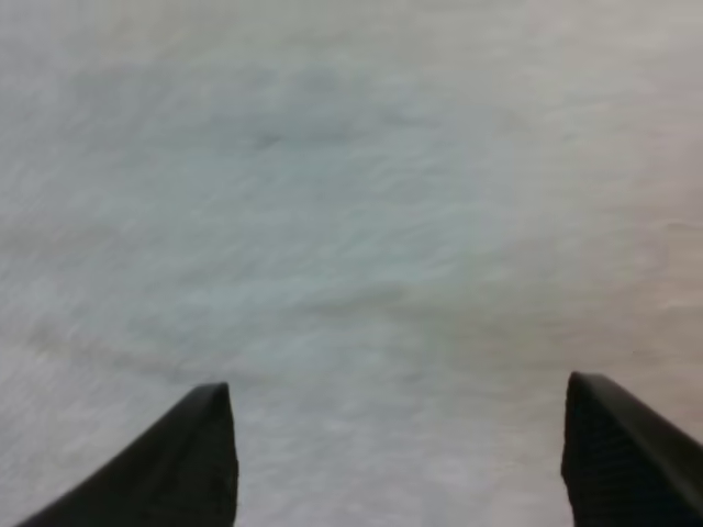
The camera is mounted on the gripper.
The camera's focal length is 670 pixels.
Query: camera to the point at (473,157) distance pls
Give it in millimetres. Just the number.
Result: 386
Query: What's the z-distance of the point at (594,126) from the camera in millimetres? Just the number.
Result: 386
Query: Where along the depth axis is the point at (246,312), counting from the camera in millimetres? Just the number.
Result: 372
